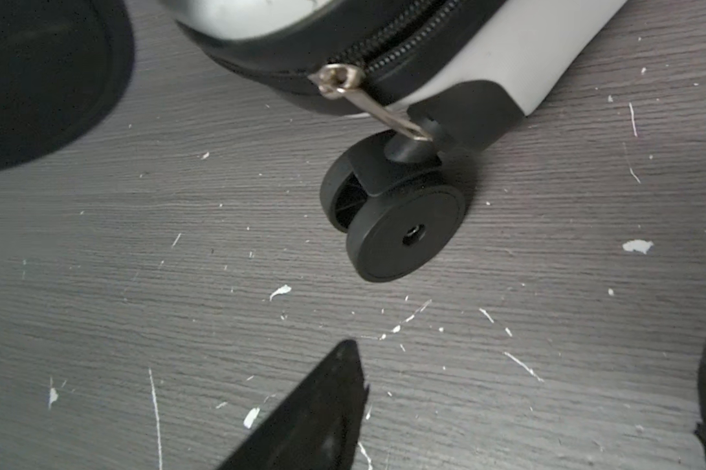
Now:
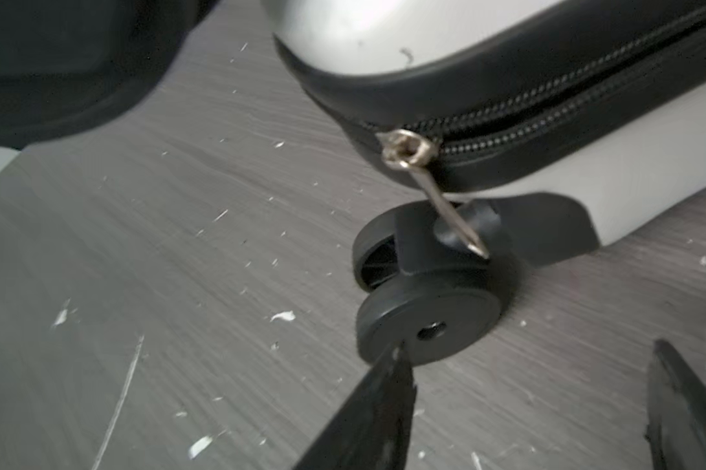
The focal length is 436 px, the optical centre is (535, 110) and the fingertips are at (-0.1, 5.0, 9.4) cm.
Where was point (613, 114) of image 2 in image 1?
out of view
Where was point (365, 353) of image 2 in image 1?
[368, 275]
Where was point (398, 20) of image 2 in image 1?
out of view
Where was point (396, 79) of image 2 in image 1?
[308, 22]
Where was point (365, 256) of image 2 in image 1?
[334, 200]
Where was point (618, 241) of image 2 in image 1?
[539, 108]
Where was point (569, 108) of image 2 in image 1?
[454, 1]
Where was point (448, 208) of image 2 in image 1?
[390, 115]
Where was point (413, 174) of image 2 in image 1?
[351, 97]
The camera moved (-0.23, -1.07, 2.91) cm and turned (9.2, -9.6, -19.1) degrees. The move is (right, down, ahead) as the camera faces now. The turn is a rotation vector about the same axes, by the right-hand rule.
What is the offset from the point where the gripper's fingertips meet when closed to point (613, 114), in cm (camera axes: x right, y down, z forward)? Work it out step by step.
In image 1: out of view, so can't triangulate
Depth ≈ 10.4 cm
Right of the camera = (x - centre x) · depth / focal length = (613 - 535) · 10.4 / 436 = 1.9 cm
Down from the camera = (y - centre y) · depth / focal length = (114 - 110) · 10.4 / 436 = 0.1 cm
Offset = (right, down, depth) - fingertips = (1.9, 0.1, 10.4) - (-0.1, 5.0, 9.4) = (2.0, -4.9, 1.0) cm
Between the fingers? no
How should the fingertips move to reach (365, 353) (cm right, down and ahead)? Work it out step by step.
In image 1: (368, 275)
Lens distortion: small
Without the rotation = (368, 275) rotated by (-9.2, 9.6, 19.1) degrees = (383, 293)
Parallax in y = 293 - 353 = -60 px
Pixels from centre = 293 - 110 = 183 px
Depth = (focal length · move down - pixels from centre · move ahead) / parallax = (436 · (-1.07) - 183 · 2.91) / (-60) = (-466.52 - 532.53) / (-60) = -999.05 / (-60) = 16.7 cm
Right of the camera ≈ -6.5 cm
Down from the camera ≈ 8.7 cm
Offset = (right, down, depth) - fingertips = (-6.5, 8.7, 16.7) - (-0.1, 5.0, 9.4) = (-6.4, 3.7, 7.3) cm
Between the fingers? no
